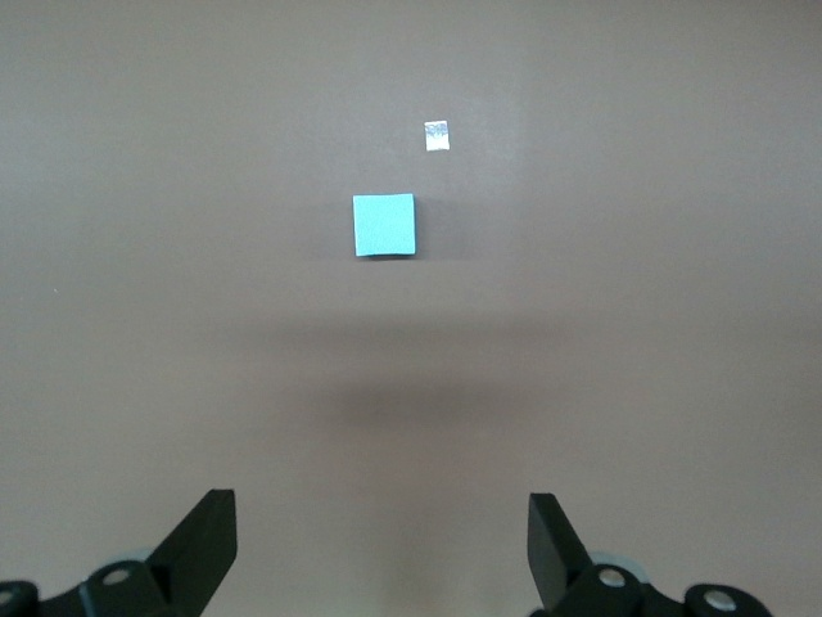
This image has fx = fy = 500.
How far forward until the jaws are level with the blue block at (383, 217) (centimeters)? 35.8 cm from the fingertips.
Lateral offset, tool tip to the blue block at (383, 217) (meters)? Should be 0.023 m left.
